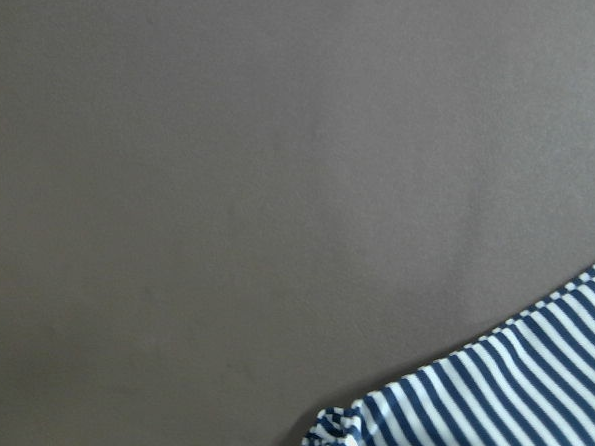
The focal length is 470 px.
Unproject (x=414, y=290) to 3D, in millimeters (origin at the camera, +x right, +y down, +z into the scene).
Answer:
(41, 24, 164)

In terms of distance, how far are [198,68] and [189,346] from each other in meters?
0.099

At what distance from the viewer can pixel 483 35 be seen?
0.557ft

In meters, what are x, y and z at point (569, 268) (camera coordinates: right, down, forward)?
(0.097, 0.016, 0.164)

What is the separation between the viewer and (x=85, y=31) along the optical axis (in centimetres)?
16.9

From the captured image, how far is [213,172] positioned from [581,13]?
147 millimetres

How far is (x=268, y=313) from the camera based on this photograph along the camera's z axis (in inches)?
6.41

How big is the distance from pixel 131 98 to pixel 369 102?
0.085m

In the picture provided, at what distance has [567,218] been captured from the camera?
0.166m

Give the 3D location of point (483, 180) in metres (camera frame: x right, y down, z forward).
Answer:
(0.067, -0.015, 0.166)

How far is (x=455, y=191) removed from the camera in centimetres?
16.6

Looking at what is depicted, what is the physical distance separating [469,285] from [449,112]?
6.3cm

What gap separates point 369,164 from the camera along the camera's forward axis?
6.56 inches

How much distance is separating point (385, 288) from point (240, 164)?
0.068 meters

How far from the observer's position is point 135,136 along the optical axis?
0.167 m

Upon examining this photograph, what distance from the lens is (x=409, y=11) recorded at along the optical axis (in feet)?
0.559

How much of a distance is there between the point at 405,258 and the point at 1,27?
166 millimetres

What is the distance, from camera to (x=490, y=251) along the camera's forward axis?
0.165m
